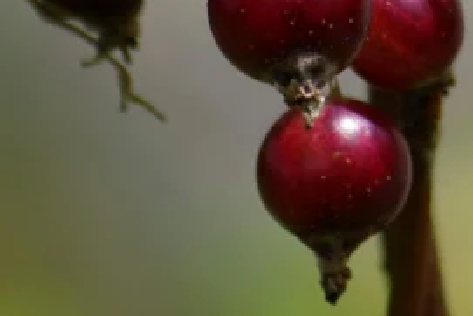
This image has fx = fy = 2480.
Determine the physical width of the dark red berry at 334,180. Use centimetres.
0.9

Let me know the depth of the dark red berry at 334,180. Use centimetres.
15.4

